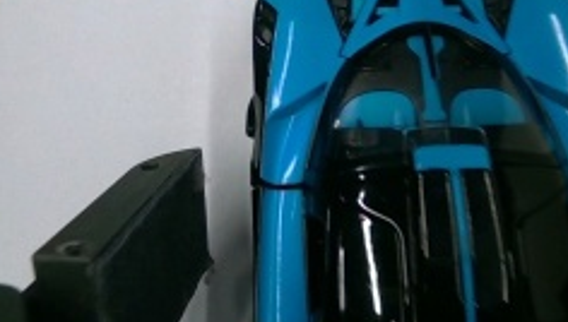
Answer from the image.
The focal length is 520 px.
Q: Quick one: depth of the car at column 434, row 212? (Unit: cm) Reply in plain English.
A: Looks like 6.6 cm.
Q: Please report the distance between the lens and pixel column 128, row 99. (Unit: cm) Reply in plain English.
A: Its depth is about 12.5 cm.
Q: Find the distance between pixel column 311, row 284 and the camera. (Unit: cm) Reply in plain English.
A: About 7.4 cm from the camera.
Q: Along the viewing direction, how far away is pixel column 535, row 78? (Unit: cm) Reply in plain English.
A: Its depth is about 9.0 cm.
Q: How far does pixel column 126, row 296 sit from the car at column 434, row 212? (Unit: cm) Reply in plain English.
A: They're about 4.0 cm apart.
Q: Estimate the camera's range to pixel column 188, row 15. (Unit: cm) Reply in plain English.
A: Its depth is about 13.1 cm.
